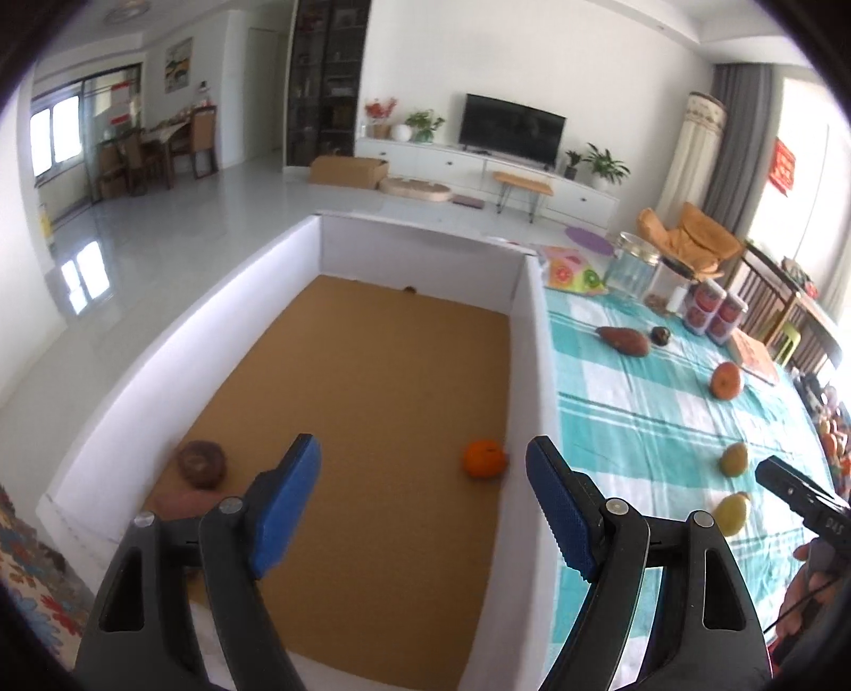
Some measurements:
Q1. Is the orange small enough across to fit a 70mm opening?
A1. yes

Q2. Quick check: how far is the orange at (483,458) from the sweet potato at (177,503) in millimeters?
A2. Roughly 258mm.

Q3. what depth is the sweet potato at
Answer in millimeters.
A3. Roughly 190mm from the viewpoint.

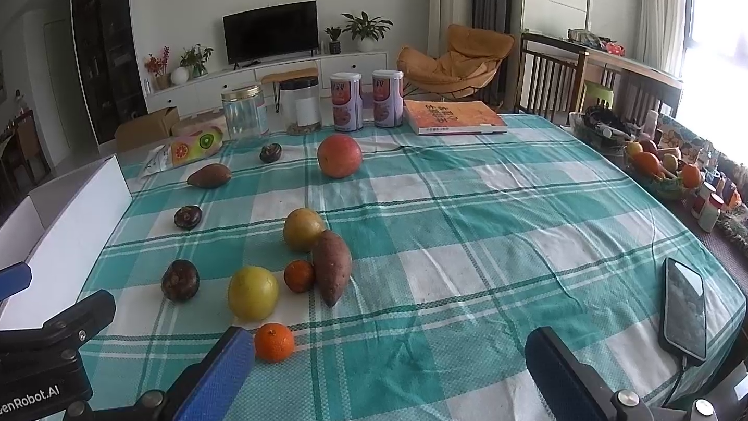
Q4. Quick check: how far is the yellow citrus at (252,292) from the teal checked tablecloth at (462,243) in millimeters?
A4. Roughly 236mm.

Q5. what depth is the sweet potato at
Answer in millimeters.
A5. Roughly 299mm from the viewpoint.

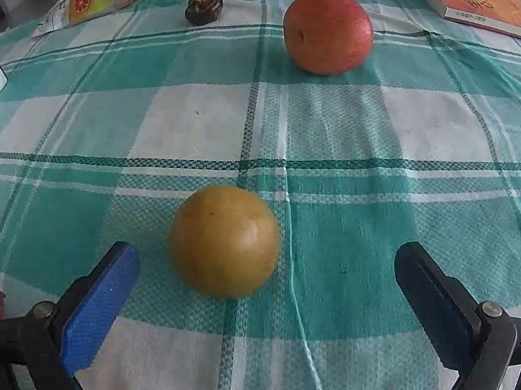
Q6. Quick check: how far is the red-orange apple at (328,31) from the orange book at (483,6) in millimeters?
A6. Roughly 299mm.

Q7. what depth is the orange book at
Answer in millimeters.
A7. Roughly 295mm from the viewpoint.

